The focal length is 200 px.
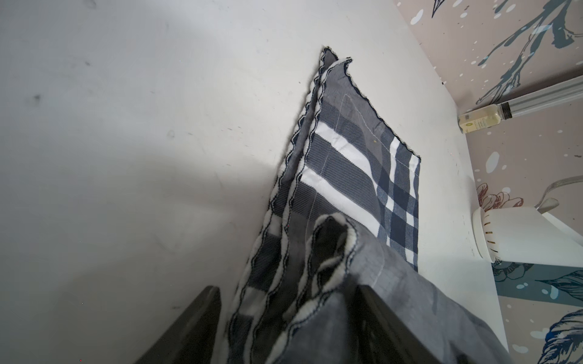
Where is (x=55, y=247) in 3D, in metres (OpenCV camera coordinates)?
(-0.079, 0.022, 0.069)

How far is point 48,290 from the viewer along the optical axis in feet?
0.218

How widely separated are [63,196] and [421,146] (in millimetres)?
410

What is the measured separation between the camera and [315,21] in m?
0.201

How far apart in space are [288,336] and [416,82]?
18.58 inches

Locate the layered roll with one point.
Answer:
(284,252)

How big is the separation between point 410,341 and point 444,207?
1.274 ft

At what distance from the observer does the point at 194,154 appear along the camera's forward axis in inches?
4.09

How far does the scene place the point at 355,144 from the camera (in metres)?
0.195

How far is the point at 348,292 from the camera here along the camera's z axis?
0.281 feet

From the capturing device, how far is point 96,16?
88 millimetres

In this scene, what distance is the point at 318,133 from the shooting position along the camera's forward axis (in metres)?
0.165

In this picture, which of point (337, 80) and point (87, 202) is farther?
point (337, 80)

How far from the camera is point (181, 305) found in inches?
3.49

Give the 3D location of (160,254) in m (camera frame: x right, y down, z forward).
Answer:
(-0.055, 0.031, 0.087)

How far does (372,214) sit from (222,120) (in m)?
0.146

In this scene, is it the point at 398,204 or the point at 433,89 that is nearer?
the point at 398,204

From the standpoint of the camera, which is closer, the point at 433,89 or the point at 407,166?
the point at 407,166
